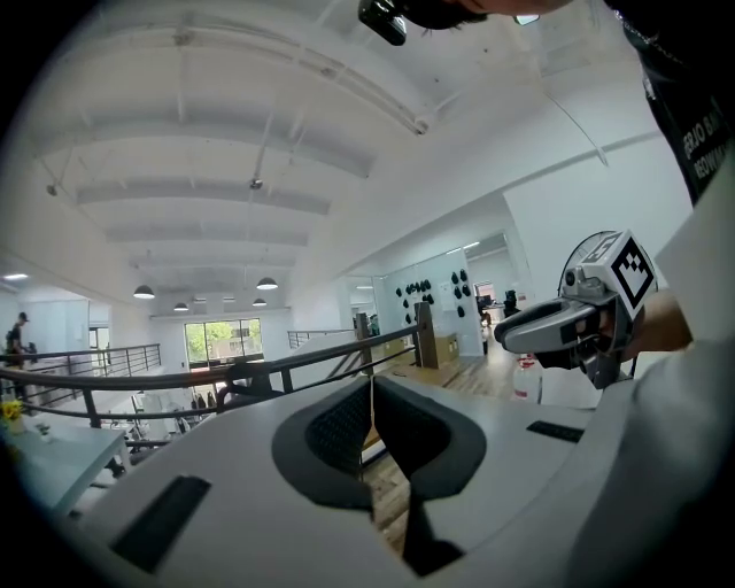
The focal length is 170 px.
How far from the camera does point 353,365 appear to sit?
113.42 inches

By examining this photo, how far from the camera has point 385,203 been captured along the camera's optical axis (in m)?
2.40

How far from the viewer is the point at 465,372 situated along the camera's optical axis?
100.44 inches

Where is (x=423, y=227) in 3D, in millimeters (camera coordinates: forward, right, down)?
(2014, 666, -808)

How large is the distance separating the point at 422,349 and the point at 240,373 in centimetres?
185.8

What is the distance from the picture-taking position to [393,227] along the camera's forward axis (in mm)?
2325

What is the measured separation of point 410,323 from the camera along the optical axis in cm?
455.5

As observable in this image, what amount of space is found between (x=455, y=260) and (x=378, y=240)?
1.98m

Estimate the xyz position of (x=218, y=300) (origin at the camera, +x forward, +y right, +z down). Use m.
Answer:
(4.663, -4.954, 0.233)

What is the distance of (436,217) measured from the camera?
179.2 centimetres

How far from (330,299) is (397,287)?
1.90 m

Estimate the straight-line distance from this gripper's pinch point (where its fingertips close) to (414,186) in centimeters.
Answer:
241.8

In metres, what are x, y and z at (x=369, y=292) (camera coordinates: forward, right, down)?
(5.192, 0.001, -0.030)

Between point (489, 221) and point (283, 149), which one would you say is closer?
point (283, 149)

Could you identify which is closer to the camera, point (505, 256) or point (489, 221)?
point (489, 221)

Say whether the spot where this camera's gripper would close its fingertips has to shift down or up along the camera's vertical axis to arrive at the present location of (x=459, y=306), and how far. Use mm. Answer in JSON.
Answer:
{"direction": "down", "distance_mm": 225}

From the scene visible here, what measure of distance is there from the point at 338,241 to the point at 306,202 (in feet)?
3.79

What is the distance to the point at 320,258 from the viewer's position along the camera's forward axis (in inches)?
163.81

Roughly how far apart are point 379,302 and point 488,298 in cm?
423.2

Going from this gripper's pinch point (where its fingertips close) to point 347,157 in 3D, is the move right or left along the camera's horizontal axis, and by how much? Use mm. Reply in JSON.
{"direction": "left", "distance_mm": 357}

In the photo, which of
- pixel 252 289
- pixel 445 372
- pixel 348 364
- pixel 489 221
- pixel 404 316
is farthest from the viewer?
pixel 252 289

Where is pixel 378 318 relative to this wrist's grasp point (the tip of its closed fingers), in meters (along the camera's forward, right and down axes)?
(4.734, 0.253, 0.667)

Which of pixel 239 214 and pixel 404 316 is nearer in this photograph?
pixel 239 214

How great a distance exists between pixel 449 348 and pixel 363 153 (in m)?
3.92

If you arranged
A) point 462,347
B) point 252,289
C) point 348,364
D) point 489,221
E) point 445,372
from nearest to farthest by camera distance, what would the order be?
point 445,372, point 489,221, point 348,364, point 462,347, point 252,289

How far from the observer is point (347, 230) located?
126.55 inches

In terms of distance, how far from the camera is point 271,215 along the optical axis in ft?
11.28
